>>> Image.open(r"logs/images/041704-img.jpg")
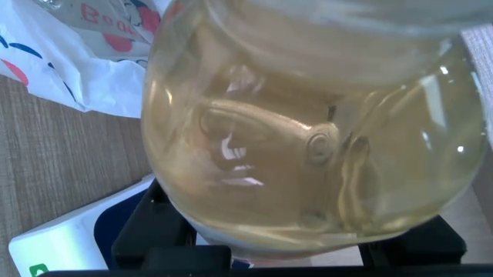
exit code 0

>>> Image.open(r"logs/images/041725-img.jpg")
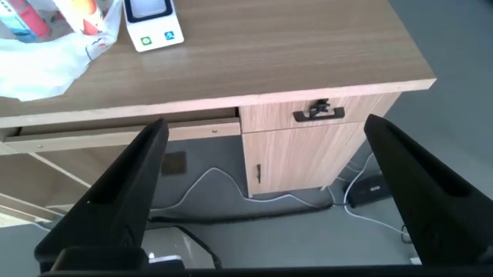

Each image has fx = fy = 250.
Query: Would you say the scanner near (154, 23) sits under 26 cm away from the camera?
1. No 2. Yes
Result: 1. No
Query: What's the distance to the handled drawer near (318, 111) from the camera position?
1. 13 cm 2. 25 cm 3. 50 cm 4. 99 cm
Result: 3. 50 cm
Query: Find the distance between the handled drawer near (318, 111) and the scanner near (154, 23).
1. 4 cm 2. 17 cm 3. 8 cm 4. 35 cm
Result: 4. 35 cm
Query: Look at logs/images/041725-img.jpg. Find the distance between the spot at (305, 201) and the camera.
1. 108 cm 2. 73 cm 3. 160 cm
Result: 1. 108 cm
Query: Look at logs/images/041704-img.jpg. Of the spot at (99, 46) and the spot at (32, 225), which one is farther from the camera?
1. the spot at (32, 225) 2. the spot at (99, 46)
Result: 2. the spot at (99, 46)
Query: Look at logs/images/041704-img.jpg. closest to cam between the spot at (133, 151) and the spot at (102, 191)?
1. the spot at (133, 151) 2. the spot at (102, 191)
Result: 2. the spot at (102, 191)
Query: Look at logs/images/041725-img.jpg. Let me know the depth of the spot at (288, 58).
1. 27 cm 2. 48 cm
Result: 2. 48 cm
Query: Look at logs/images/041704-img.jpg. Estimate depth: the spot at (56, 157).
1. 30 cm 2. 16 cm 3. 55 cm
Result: 2. 16 cm
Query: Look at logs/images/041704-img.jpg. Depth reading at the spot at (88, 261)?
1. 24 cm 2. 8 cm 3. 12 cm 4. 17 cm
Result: 3. 12 cm
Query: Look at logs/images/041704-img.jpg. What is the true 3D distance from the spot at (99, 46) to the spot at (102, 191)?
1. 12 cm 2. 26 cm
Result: 1. 12 cm
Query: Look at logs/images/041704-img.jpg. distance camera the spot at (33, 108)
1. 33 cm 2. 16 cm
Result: 2. 16 cm
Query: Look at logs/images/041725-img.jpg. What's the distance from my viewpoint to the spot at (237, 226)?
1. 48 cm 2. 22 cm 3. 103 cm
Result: 3. 103 cm
